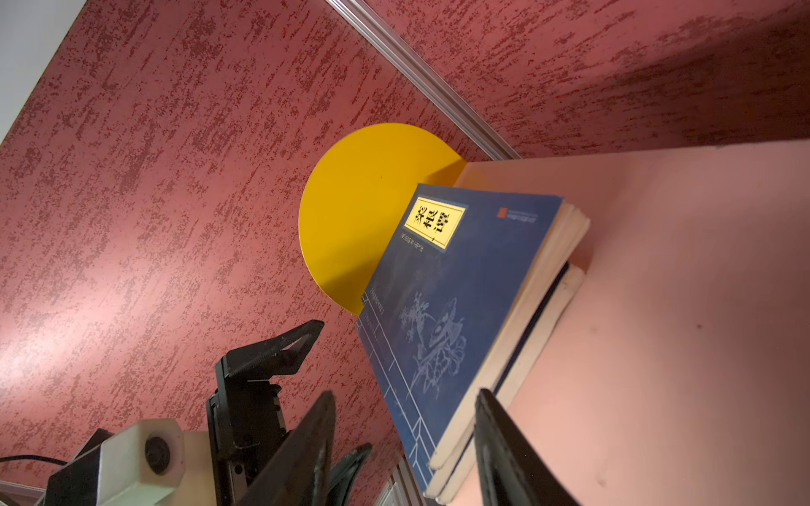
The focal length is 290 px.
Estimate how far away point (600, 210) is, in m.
0.154
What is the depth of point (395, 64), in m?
0.580
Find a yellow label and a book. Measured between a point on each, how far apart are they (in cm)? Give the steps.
Yellow label: at (434, 218), depth ~ 23.3 cm
Book: at (479, 250), depth ~ 16.4 cm
Difference across the image ~ 2.9 cm
Depth difference = 23.3 - 16.4 = 6.9 cm
Total distance = sqrt(difference across the image**2 + depth difference**2) = sqrt(2.9**2 + 6.9**2) = 7.5 cm
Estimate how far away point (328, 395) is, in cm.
9.1
